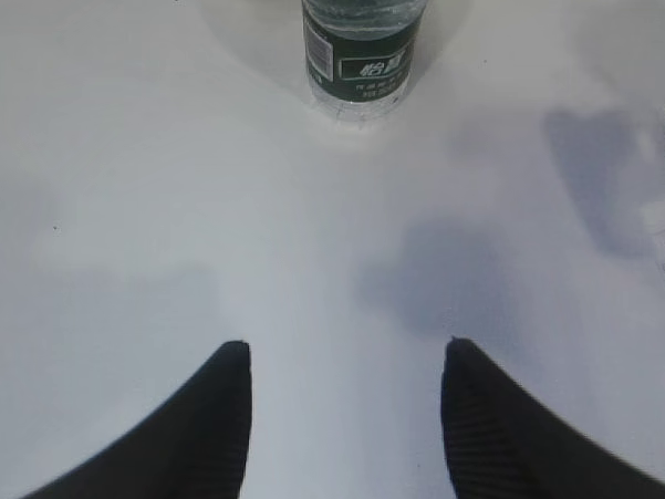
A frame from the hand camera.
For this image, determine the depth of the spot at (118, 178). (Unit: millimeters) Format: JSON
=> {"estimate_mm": 318}
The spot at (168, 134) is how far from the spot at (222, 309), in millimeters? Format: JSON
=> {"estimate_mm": 112}
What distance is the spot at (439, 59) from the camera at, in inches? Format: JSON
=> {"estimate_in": 13.4}
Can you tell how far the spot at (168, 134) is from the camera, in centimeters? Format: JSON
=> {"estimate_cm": 32.6}
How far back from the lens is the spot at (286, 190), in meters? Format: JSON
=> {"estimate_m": 0.315}
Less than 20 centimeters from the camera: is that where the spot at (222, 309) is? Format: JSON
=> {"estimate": false}
